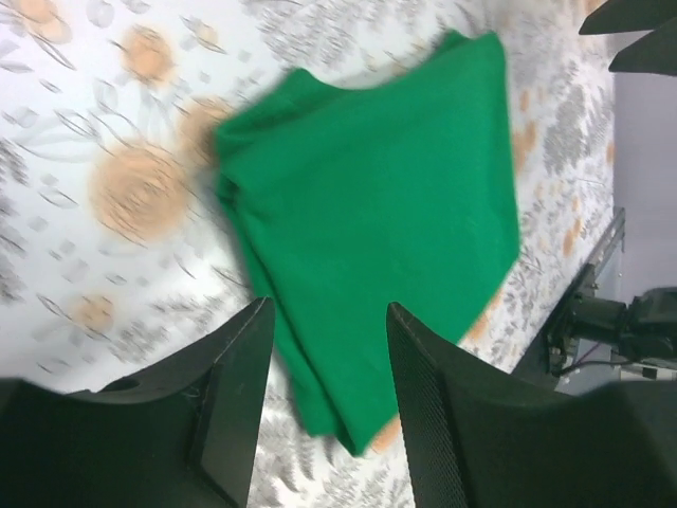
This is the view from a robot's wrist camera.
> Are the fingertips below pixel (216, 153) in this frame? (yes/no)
yes
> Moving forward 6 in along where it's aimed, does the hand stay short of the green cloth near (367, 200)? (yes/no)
no
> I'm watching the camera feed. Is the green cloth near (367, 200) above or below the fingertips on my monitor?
above
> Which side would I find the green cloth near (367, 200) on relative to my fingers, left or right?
right
